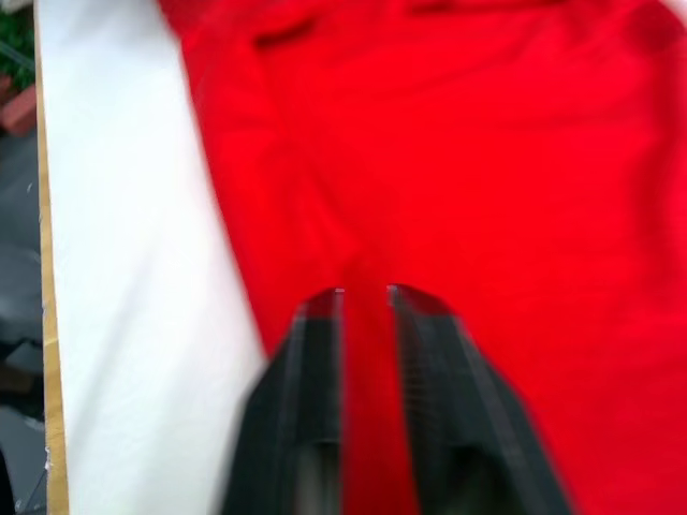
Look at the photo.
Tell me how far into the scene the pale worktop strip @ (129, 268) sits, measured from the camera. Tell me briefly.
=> 17.3 cm, roughly.
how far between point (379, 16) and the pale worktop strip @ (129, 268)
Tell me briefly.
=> About 20.2 cm apart.
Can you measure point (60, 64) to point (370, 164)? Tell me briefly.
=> About 22.2 cm apart.
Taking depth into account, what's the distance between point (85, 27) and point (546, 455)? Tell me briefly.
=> About 35.7 cm.
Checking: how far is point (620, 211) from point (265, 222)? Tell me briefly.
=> Roughly 13.5 cm in a straight line.
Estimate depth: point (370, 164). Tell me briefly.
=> Around 18.4 cm.
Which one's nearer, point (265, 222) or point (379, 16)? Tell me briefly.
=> point (265, 222)
